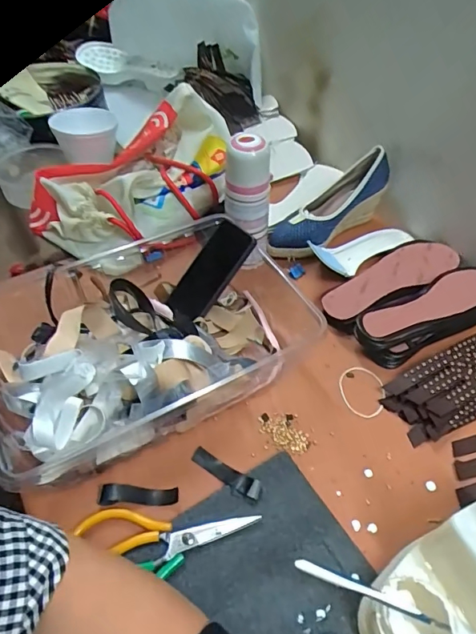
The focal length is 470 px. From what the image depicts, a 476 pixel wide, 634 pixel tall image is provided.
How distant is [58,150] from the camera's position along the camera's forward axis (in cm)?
89.0

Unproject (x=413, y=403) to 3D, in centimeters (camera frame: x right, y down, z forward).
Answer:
(21.6, 10.6, 57.2)

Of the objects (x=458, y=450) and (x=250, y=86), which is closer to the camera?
(x=458, y=450)

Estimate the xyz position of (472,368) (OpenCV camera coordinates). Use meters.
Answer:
(0.297, 0.065, 0.589)

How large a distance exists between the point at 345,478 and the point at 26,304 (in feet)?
1.50

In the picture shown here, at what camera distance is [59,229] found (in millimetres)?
747

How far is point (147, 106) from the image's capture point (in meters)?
1.11

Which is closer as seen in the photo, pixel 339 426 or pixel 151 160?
pixel 339 426

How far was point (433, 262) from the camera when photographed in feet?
2.30

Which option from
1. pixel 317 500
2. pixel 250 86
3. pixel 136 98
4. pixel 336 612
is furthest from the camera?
pixel 136 98

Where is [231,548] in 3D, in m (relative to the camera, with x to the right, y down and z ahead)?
(-0.006, 0.235, 0.472)

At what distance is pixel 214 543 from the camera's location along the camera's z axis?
0.47m

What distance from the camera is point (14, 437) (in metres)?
0.50

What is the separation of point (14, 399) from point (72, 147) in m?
0.55

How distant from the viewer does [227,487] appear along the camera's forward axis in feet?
1.69

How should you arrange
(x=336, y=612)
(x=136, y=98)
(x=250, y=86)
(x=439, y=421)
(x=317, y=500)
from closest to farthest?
(x=336, y=612)
(x=317, y=500)
(x=439, y=421)
(x=250, y=86)
(x=136, y=98)

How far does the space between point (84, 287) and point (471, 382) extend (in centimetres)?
54.1

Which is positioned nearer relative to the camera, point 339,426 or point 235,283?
point 339,426

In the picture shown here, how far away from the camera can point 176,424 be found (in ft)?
1.80

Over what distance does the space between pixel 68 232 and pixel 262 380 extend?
1.297ft

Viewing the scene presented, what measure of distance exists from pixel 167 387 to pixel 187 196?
0.38 metres

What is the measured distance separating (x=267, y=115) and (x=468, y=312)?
53.6 centimetres

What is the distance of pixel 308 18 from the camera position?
66.7 centimetres
